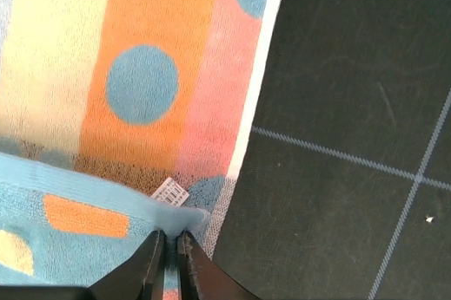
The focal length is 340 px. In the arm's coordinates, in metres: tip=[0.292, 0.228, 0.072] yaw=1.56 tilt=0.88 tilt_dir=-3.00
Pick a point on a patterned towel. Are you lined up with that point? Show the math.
Patterned towel: at (127, 89)
Spot straight below the gripper: (169, 242)
Error right in the image ≈ -0.034 m
Error up in the image ≈ 0.083 m
Image right, in the arm's axes = (cos(yaw), sin(yaw)) = (cos(1.56), sin(1.56)) = (0.011, 1.000)
Image up, in the arm's axes = (-sin(yaw), cos(yaw)) = (-1.000, 0.011)
Move = error right × image right + error up × image up = -0.034 × (0.011, 1.000) + 0.083 × (-1.000, 0.011) = (-0.083, -0.033) m
New position = tip + move = (0.292, 0.228) + (-0.083, -0.033) = (0.209, 0.195) m
Distance to move = √((-0.083)² + (-0.033)²) = 0.089 m
Lined up (within 0.02 m)? 0.089 ≥ 0.02, so no
